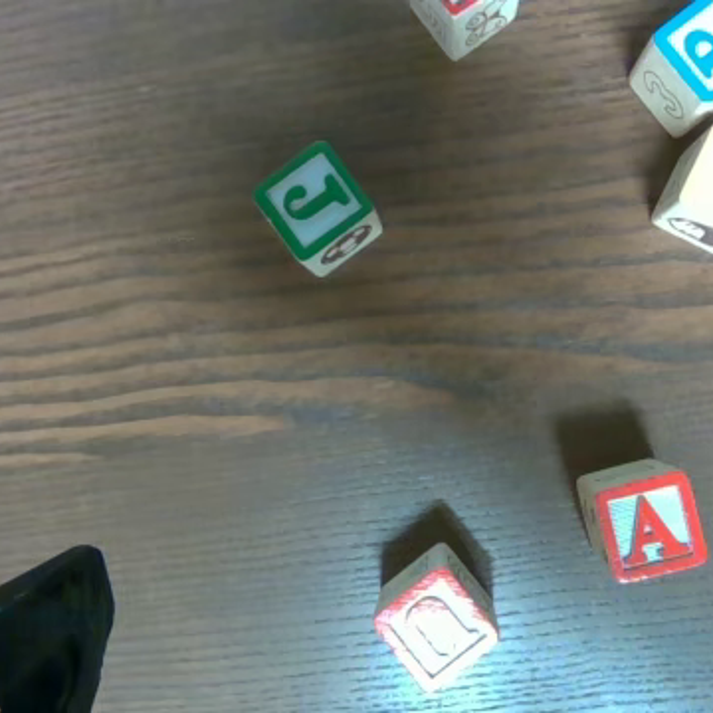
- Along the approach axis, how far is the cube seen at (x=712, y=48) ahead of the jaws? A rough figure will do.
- About 6 inches
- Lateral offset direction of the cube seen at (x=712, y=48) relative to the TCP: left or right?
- Right
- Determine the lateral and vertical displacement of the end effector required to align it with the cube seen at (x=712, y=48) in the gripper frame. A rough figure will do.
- Right: 4 inches / up: 3 inches
